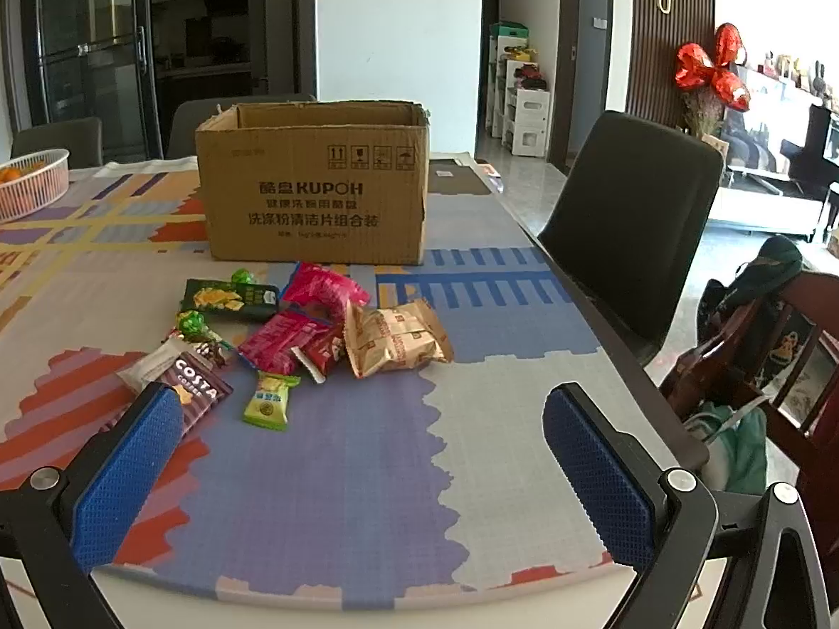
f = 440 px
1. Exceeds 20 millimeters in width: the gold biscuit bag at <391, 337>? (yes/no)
yes
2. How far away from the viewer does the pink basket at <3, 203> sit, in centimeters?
58.3 centimeters
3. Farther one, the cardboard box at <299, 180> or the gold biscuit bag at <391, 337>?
the cardboard box
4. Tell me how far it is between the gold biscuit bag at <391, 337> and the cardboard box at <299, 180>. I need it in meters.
0.188 meters
